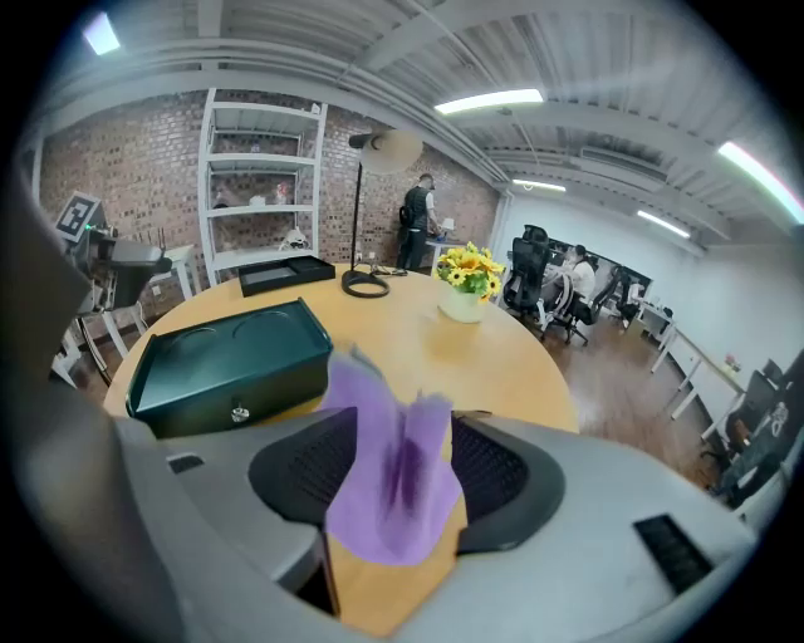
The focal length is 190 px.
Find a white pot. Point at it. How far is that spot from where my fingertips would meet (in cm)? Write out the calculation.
Where the fingertips would meet: pixel (391, 407), depth ≈ 10.7 cm
White pot: pixel (465, 307), depth ≈ 45.8 cm
Forward = object depth - fingertip depth = 45.8 - 10.7 = 35.1 cm
Right of the fingertips ≈ 16.0 cm
Down from the fingertips ≈ -8.0 cm
Straight-line distance = √(forward² + right² + down²) = √(35.1² + 16.0² + (-8.0)²) = 39.4 cm
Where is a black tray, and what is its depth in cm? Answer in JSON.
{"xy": [297, 266], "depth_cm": 65.1}
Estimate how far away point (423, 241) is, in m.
2.716
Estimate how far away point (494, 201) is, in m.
4.837
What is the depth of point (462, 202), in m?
3.971
